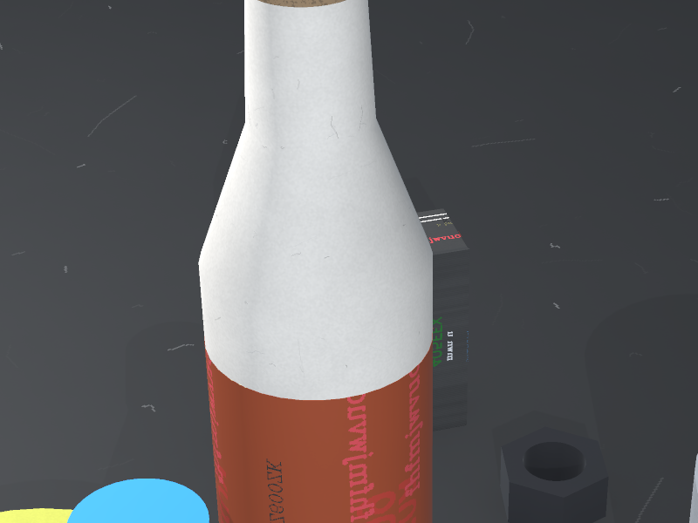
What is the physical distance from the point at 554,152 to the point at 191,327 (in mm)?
203

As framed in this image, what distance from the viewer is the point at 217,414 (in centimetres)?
45.8

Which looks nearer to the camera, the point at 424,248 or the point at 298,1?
the point at 298,1

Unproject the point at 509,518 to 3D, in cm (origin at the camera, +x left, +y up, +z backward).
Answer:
(-5.2, -8.3, -56.8)

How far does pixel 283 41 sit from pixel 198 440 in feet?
0.788

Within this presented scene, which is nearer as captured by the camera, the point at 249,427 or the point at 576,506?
the point at 249,427

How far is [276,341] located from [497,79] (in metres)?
0.441

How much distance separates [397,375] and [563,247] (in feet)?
0.936

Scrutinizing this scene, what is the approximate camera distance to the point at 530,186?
0.757m

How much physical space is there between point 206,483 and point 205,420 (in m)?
0.035

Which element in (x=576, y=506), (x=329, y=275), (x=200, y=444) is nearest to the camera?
(x=329, y=275)

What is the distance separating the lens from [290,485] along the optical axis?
45.1cm

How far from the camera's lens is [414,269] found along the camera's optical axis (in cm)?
43.4

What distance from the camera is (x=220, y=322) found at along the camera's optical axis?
17.21 inches

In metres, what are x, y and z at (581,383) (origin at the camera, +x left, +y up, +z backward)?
(-0.084, -0.044, -0.634)

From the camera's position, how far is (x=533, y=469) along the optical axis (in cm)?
58.1

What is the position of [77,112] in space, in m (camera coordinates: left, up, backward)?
(0.128, 0.070, -0.826)

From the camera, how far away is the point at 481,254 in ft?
2.331

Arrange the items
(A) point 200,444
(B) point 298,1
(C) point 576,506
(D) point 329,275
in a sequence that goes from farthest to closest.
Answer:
(A) point 200,444
(C) point 576,506
(D) point 329,275
(B) point 298,1

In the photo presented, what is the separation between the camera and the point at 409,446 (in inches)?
17.98

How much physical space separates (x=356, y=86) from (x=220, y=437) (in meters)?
0.107

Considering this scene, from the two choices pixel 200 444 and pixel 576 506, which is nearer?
pixel 576 506

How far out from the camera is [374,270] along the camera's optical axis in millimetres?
425
